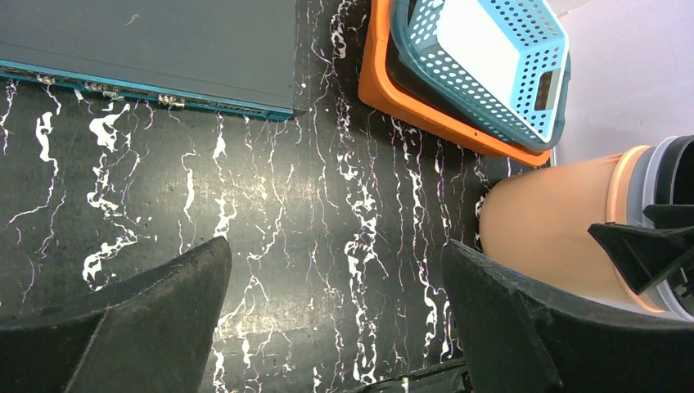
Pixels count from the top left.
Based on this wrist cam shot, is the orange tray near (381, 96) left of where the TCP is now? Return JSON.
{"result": false}

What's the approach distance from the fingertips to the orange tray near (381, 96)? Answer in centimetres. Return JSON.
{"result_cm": 33}

